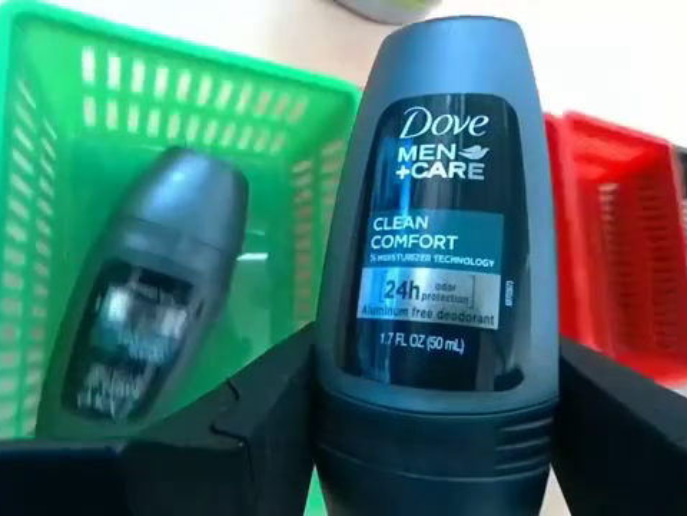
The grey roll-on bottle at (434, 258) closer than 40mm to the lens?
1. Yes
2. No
2
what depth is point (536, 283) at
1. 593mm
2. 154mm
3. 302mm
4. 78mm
4
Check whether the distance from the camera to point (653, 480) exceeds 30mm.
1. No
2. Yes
2
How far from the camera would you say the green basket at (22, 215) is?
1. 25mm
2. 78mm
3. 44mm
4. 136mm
4
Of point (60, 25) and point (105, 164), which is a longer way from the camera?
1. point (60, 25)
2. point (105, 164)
2
